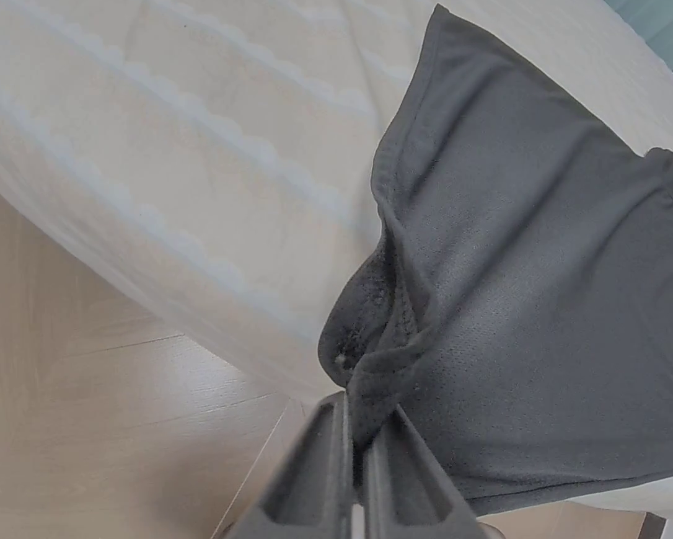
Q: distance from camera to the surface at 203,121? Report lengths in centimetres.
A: I'd say 19.1cm.
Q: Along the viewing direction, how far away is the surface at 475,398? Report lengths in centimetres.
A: Roughly 18.7cm from the viewpoint.
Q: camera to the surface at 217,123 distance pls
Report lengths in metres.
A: About 0.193m.
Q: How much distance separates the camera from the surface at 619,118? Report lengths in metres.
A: Close to 0.369m.
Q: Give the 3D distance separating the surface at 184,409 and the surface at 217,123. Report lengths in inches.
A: Around 20.3in.
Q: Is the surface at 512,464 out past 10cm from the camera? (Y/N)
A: Y
